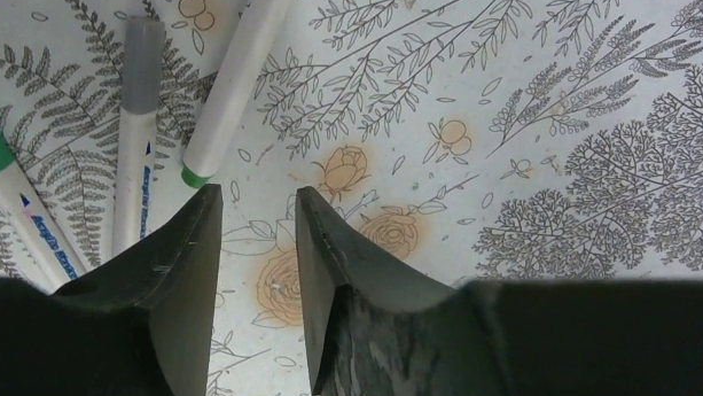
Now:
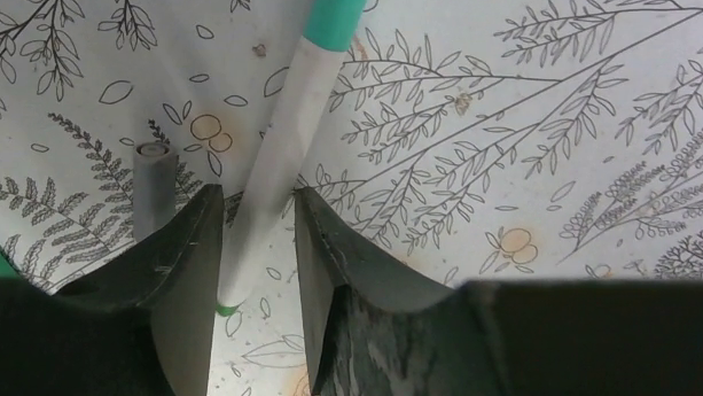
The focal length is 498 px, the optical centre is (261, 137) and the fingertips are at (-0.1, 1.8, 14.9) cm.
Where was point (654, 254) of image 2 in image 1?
[564, 150]
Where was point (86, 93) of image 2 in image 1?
out of view
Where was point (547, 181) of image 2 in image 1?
[479, 76]
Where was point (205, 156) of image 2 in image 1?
[190, 34]
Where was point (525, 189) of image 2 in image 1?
[461, 83]
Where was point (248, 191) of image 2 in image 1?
[222, 71]
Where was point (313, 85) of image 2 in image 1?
out of view
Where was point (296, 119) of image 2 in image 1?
[271, 4]
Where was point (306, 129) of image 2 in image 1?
[279, 13]
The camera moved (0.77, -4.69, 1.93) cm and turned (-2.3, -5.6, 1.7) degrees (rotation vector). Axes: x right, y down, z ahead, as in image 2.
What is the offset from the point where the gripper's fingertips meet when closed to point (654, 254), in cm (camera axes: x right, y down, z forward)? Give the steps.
Match in image 1: (564, 150)
Lens distortion: small
With the camera's turn undone = (564, 150) rotated by (2.3, 5.6, -1.7) degrees = (635, 120)
Parallax in y = 120 - 254 = -134 px
Pixels from centre = 120 - 137 = -17 px
Depth = (focal length * move down - pixels from centre * move ahead) / parallax = (498 * (-4.69) - (-17) * 1.93) / (-134) = (-2335.62 - (-32.81)) / (-134) = -2302.81 / (-134) = 17.2 cm
Right of the camera: about 13.8 cm
Down from the camera: about 4.1 cm
From the fingertips = (right, down, depth) - fingertips = (13.8, 4.1, 17.2) - (-0.1, 1.8, 14.9) = (13.9, 2.3, 2.3) cm
Between the fingers? no
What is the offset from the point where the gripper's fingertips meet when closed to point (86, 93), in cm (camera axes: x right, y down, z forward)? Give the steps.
Match in image 1: out of view, so can't triangulate
Depth by eye: about 13.9 cm
Right of the camera = (x - centre x) * depth / focal length = (86 - 261) * 13.9 / 498 = -4.9 cm
Down from the camera = (y - centre y) * depth / focal length = (93 - 137) * 13.9 / 498 = -1.2 cm
From the fingertips = (right, down, depth) - fingertips = (-4.9, -1.2, 13.9) - (-0.1, 1.8, 14.9) = (-4.8, -3.0, -1.0) cm
Between the fingers? no
